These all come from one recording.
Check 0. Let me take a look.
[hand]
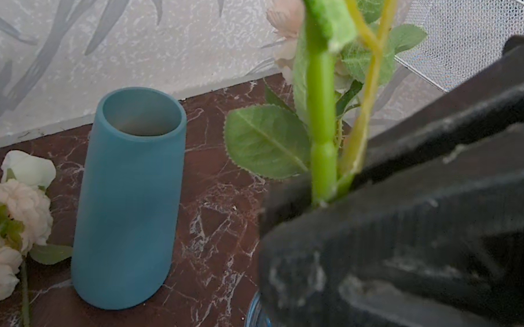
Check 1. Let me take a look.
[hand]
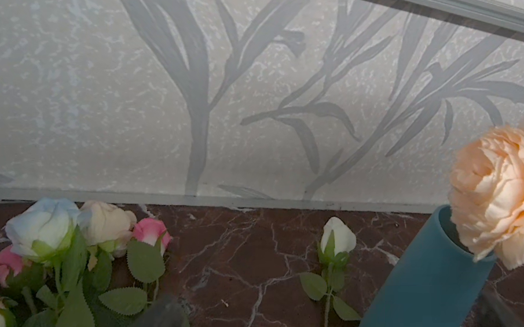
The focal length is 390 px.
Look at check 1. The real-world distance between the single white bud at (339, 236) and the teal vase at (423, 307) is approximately 19.0cm.
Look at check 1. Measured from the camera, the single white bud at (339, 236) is 59.6cm away.
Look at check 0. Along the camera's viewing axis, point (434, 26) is 59.1cm out.
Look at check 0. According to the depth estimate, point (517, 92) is 7.3cm from the camera.
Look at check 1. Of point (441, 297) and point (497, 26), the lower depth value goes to point (441, 297).
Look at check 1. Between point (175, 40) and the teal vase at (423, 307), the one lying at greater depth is point (175, 40).
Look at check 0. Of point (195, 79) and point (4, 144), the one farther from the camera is point (195, 79).
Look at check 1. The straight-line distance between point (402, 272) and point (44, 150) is 50.9cm.
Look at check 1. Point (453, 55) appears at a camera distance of 59.6cm.
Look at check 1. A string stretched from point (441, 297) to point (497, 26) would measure 43.1cm.
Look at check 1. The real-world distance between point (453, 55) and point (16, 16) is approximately 61.9cm.
